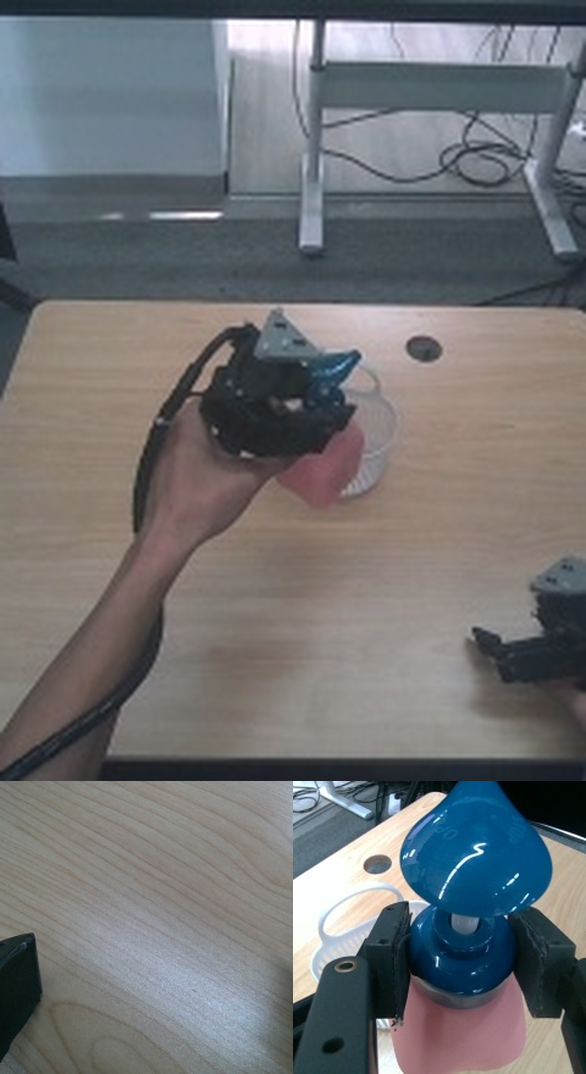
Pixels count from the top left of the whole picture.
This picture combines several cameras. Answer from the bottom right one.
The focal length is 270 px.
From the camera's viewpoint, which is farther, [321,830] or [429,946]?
[321,830]

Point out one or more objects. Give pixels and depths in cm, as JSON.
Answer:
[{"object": "basket", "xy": [343, 941], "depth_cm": 27.1}]

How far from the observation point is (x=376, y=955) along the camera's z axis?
3.03 inches

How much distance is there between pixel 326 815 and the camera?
1.663 meters

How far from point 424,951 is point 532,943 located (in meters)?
0.035

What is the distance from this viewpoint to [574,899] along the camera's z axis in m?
0.402

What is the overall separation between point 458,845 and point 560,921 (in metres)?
0.365

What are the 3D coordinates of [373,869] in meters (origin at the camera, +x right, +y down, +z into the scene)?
(-0.118, -0.103, 0.470)

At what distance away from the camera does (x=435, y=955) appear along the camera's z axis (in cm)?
8.5

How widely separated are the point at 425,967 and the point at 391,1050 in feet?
0.796

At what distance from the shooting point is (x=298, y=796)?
1.796 metres

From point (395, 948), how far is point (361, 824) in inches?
67.61

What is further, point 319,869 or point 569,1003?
point 319,869

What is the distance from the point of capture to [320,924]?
0.785ft

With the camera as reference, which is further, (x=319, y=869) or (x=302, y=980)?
(x=319, y=869)

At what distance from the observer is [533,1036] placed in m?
0.294

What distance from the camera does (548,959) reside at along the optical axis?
0.076 metres

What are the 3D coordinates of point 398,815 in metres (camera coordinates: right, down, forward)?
(-0.084, -0.229, 0.542)
